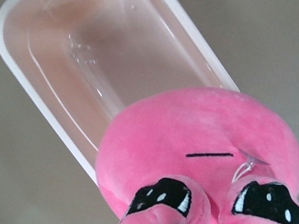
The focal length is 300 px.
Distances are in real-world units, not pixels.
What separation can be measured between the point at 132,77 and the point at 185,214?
0.409 m

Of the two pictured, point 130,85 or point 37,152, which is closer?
point 130,85

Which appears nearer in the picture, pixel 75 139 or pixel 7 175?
pixel 75 139

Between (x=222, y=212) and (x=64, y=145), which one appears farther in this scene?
(x=64, y=145)

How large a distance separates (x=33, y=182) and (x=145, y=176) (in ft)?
1.578

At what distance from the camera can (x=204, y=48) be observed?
37.6 centimetres

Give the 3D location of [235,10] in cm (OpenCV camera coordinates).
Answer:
(14.3, -17.0, 49.5)

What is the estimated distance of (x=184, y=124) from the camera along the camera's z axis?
0.724 ft

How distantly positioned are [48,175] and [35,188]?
42mm

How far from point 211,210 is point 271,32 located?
0.403 metres

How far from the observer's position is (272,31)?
48.4 centimetres

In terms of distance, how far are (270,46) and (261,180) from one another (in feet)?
1.227

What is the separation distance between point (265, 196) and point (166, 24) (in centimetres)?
41.2

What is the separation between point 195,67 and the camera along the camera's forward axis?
519 mm

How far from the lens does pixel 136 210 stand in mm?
165

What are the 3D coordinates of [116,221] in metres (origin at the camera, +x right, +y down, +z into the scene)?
(-0.064, 0.216, 0.582)

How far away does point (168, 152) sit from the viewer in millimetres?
208

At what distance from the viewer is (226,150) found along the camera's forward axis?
20.1 centimetres

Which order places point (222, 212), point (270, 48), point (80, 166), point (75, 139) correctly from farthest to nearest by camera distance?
point (80, 166) > point (270, 48) > point (75, 139) > point (222, 212)

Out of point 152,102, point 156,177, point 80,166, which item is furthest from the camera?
point 80,166

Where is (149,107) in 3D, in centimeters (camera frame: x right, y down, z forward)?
(0.0, -0.4, 24.4)

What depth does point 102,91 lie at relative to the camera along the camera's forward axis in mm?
559

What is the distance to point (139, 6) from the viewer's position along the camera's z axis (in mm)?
528
